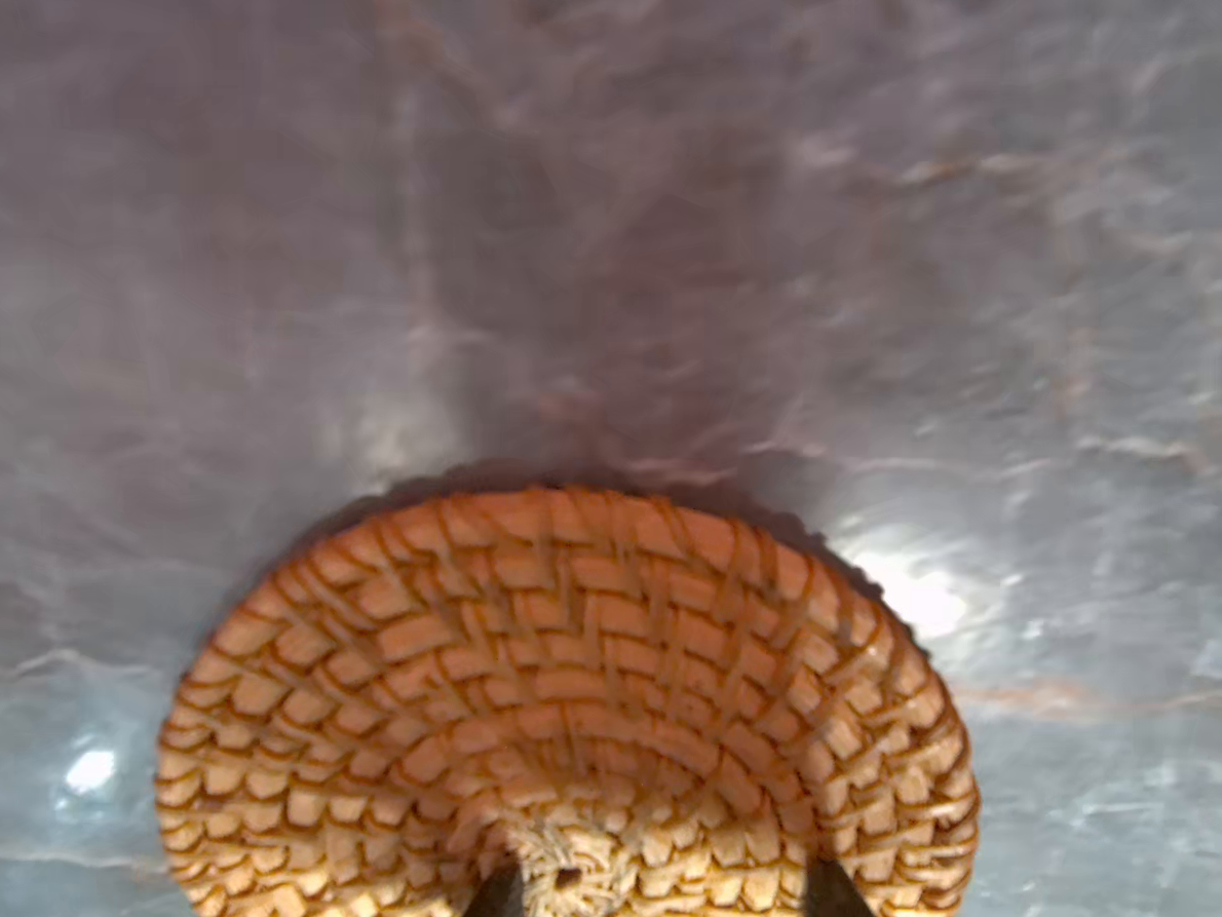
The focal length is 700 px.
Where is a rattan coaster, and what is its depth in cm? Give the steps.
Pixel: (572, 683)
Opposite edges: (190, 671), (955, 907)
Apparent size = √((955 - 190)² + (907 - 671)²) = 801 px
Physical size ≈ 10.4 cm
Distance from the camera = focal length × physical size / apparent size = 700 × 10.4 / 801 = 9.1 cm
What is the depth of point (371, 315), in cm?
6.7
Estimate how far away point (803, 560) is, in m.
0.077
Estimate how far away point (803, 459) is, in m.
0.074
